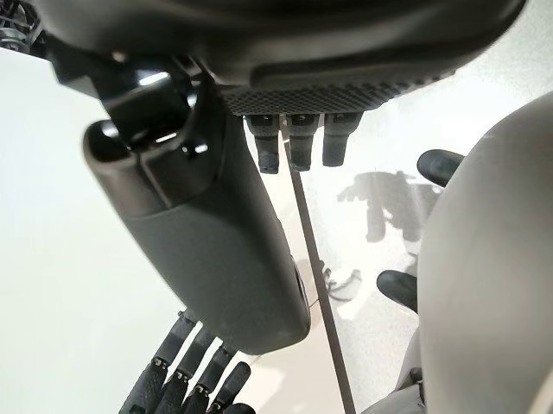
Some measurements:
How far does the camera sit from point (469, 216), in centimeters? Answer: Depth: 11.8 cm.
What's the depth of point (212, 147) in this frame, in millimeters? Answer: Estimated at 55 mm.
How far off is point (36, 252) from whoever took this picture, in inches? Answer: 9.9 in, roughly.
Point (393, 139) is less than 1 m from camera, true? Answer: Yes.
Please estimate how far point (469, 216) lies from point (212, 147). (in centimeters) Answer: Roughly 11.9 cm in a straight line.
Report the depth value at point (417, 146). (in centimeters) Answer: 61.5 cm.
